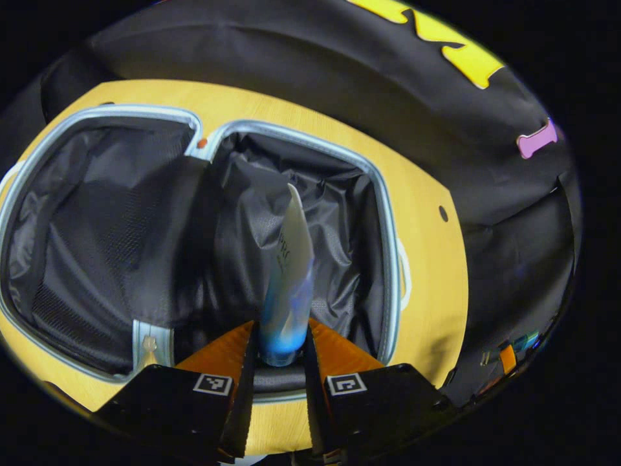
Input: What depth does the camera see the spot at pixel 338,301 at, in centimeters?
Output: 23.8
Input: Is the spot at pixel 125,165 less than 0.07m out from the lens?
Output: no
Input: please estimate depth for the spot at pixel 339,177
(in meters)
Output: 0.287
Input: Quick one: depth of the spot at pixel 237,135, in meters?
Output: 0.202
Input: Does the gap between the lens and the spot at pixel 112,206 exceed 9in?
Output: no
